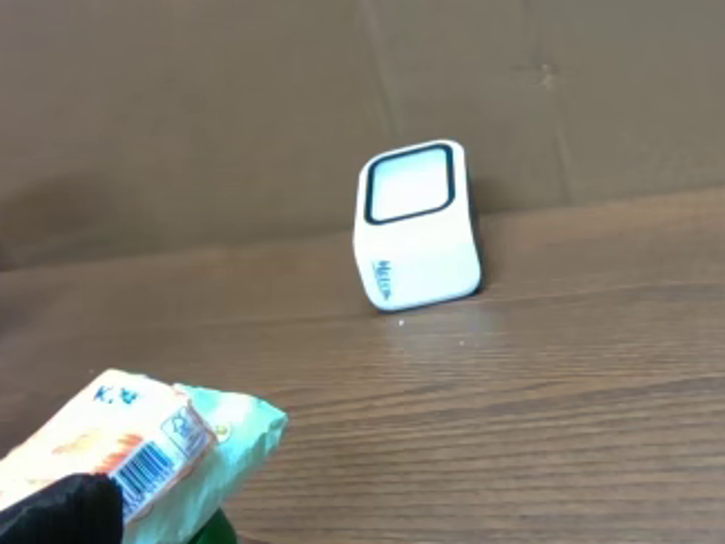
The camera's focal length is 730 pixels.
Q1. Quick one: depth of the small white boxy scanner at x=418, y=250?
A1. approx. 531 mm

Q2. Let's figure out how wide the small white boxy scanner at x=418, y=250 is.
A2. approx. 89 mm

